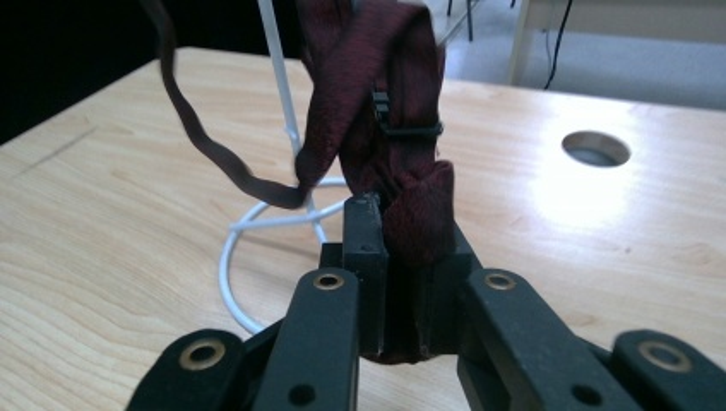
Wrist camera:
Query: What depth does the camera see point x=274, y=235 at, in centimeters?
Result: Somewhere near 26 centimeters.
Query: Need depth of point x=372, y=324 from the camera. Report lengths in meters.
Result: Somewhere near 0.08 meters.
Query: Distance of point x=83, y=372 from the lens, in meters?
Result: Point x=83, y=372 sits about 0.20 meters away.
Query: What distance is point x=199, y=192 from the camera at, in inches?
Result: Looks like 12 inches.
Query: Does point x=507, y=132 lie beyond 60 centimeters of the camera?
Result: no
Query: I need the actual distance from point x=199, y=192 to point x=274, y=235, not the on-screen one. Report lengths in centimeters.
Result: approx 9 centimeters
